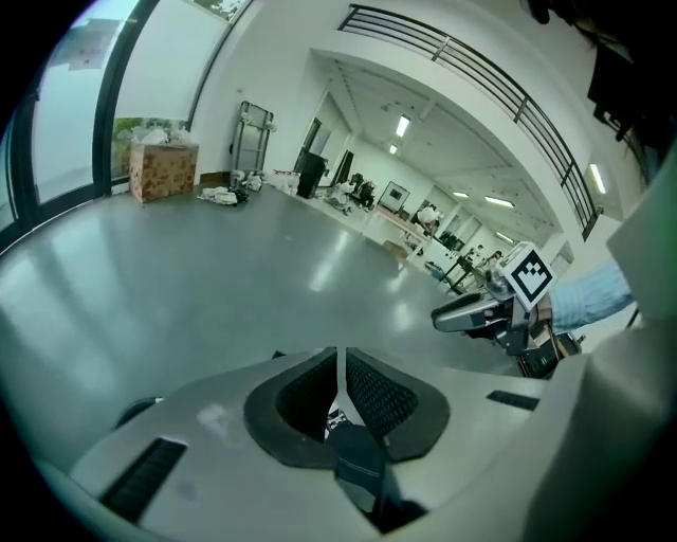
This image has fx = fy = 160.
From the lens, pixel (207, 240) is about 3 ft away.
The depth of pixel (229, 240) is 3 ft.
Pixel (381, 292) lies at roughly 4 ft from the camera.
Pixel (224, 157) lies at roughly 5 ft from the camera.
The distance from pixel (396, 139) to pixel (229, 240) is 19 ft.
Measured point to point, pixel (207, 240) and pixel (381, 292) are 5 ft apart.
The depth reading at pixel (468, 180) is 12 ft.
